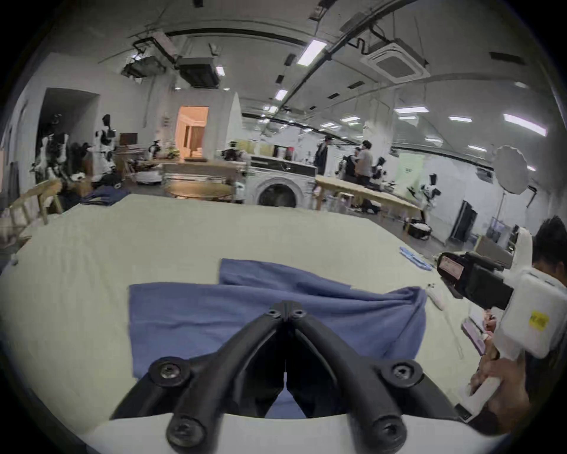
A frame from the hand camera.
Query: Depth check: which is nearer the camera, the point at (291, 230) or the point at (193, 285)?
Result: point at (193, 285)
Query: The point at (197, 323) — depth? (Unit: inches) Just the number.
Result: 9.6
Query: Can you tell how far the point at (347, 168) is from the camera? (Unit: inches) Just the number.
Result: 169.1
Query: Determine whether the point at (270, 296) is located at a distance greater than 7 inches from the camera. Answer yes or no.
Result: Yes
Query: How far would I have to move to get from the point at (291, 230) to the point at (270, 296) in a straight line? (Unit: inches) Just the number.
Result: 17.3
Query: Given 50 inches, is the point at (337, 245) nearer the camera than that? Answer yes or no.
Result: Yes
Query: Can you tell how far the point at (231, 226) is from the camera? (Unit: inches) Just the number.
Result: 25.2
Query: Tell me how far it is between the point at (347, 168) and the point at (193, 285). (Unit: inches) Just the number.
Result: 188.4
